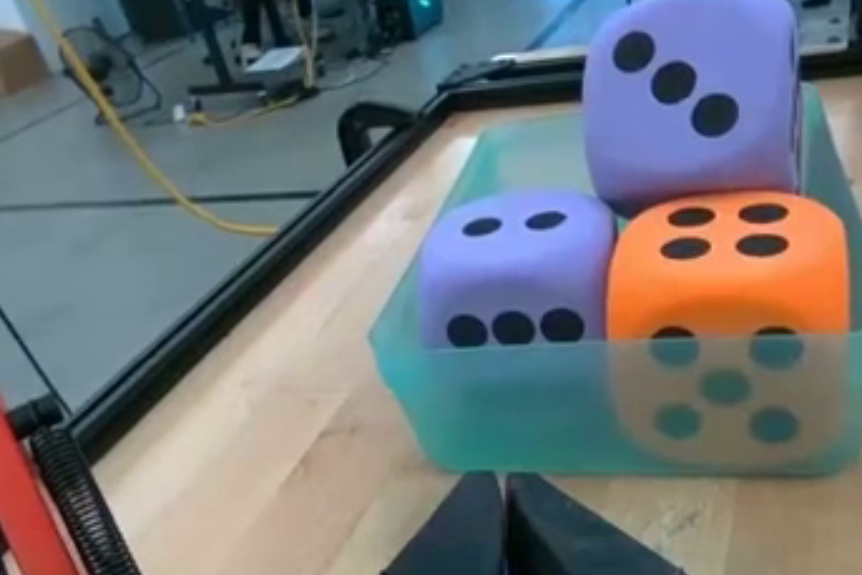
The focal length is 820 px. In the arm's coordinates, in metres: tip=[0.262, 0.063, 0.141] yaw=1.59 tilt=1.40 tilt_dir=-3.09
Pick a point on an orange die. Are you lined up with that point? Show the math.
Orange die: pixel (732, 274)
Spot straight below the gripper: below the picture
Offset right in the picture ≈ 0.082 m
Offset up in the picture ≈ 0.161 m
Picture right, in the arm's axes = (cos(yaw), sin(yaw)) = (cos(1.59), sin(1.59)) = (-0.019, 1.000)
Picture up, in the arm's axes = (-sin(yaw), cos(yaw)) = (-1.000, -0.019)
Move = offset right × picture right + offset up × picture up = 0.082 × (-0.019, 1.000) + 0.161 × (-1.000, -0.019) = (-0.163, 0.079) m
Goal = tip + move = (0.262, 0.063) + (-0.163, 0.079) = (0.099, 0.142) m
Length of the move = √((-0.163)² + 0.079²) = 0.181 m
Lined up (within 0.02 m)? 0.181 ≥ 0.02, so no
